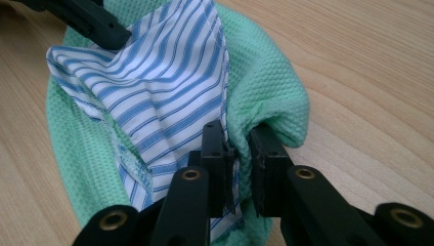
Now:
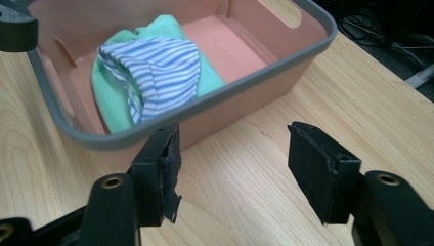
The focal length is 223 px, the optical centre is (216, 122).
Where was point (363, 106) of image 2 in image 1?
out of view
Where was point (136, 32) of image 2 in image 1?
out of view
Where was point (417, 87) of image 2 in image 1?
out of view
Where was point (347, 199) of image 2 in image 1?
on the gripper
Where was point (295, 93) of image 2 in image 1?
out of view
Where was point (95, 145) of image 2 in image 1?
out of view
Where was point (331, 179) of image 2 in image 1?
on the gripper
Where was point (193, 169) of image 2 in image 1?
out of view
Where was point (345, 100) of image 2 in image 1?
out of view
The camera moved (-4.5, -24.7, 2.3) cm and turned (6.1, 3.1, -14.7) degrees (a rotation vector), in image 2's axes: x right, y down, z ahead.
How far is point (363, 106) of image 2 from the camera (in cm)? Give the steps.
In image 1: out of view, so can't triangulate
Depth ≈ 29.7 cm
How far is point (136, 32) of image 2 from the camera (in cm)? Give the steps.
In image 1: out of view, so can't triangulate
Depth ≈ 29.1 cm
